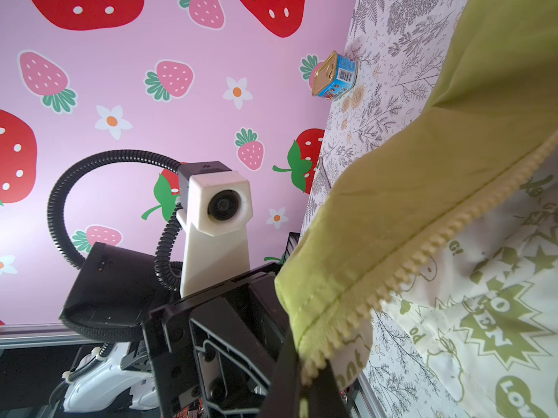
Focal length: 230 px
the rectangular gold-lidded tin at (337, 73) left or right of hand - right
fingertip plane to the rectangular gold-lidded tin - 0.429 m
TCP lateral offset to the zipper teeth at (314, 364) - right by 0.004 m
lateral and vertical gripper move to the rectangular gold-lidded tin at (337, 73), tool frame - right by 0.067 m, up by 0.096 m
